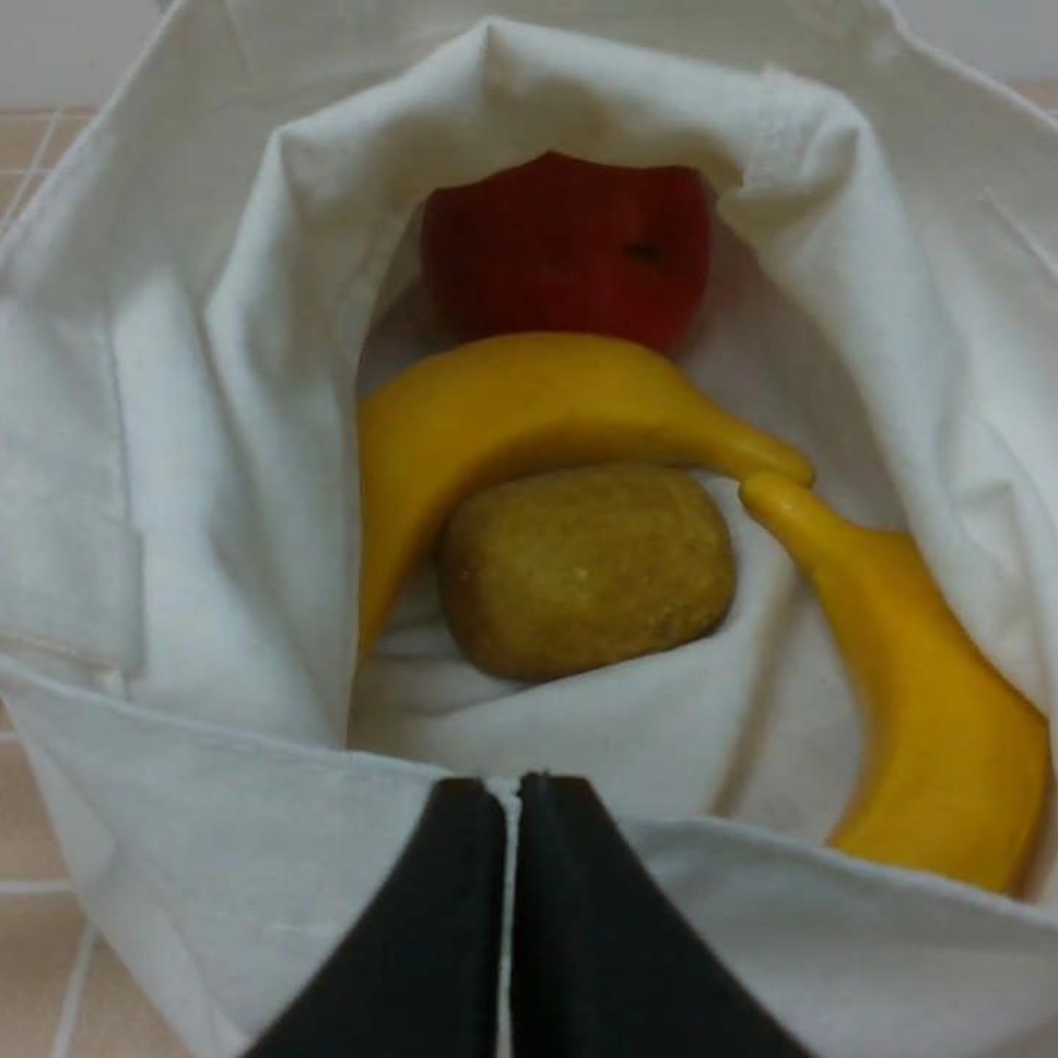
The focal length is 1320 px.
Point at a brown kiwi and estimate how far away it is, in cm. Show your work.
Location: (587, 572)
Endpoints: (439, 605), (726, 527)
Size in the image = sqrt((726 - 439)**2 + (605 - 527)**2) = 297 px
True size ~ 6.8 cm
Distance = focal length * true size / size in the image = 1320 * 6.8 / 297 = 30.2 cm
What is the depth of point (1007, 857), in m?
0.239
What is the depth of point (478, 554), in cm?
29.4
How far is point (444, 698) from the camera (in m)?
0.303
